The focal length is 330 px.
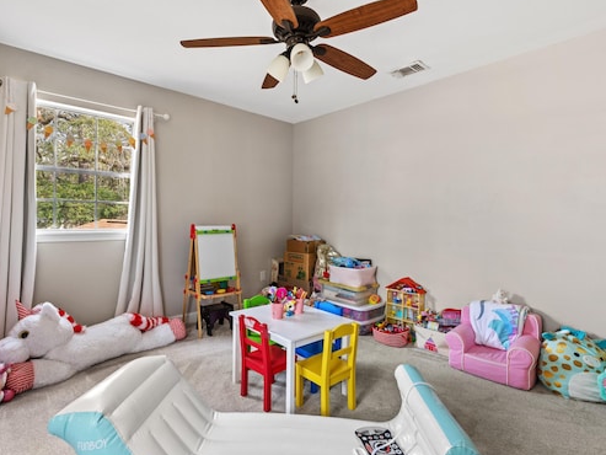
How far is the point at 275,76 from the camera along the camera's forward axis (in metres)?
1.99

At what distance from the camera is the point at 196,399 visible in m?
1.66

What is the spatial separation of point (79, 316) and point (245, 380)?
1924 mm

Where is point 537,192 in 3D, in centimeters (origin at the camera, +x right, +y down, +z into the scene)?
(198, -30, 286)

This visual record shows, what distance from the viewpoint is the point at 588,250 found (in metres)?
2.65

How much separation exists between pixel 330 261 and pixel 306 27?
2.91m

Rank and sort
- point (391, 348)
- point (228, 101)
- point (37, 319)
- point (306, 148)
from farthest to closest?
1. point (306, 148)
2. point (228, 101)
3. point (391, 348)
4. point (37, 319)

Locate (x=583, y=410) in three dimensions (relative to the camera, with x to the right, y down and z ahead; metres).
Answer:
(1.87, 1.22, 2.31)

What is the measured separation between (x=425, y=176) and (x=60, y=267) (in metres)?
3.71

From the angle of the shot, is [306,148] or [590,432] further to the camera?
[306,148]

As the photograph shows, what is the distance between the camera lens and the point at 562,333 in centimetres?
262

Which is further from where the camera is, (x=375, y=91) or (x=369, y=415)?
(x=375, y=91)

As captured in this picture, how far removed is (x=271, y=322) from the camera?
2377 mm

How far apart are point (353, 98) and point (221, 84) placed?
1542 mm

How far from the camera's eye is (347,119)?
13.8 ft

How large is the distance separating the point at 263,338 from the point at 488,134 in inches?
107

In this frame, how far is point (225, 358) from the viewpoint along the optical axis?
294 cm

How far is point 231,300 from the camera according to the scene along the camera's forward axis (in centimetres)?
426

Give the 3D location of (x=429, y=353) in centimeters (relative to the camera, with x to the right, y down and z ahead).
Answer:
(119, 119, 321)

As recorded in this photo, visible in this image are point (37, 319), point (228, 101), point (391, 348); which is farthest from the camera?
point (228, 101)

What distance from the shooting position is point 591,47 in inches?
101

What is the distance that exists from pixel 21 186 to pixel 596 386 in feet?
15.1

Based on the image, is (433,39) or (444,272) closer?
(433,39)
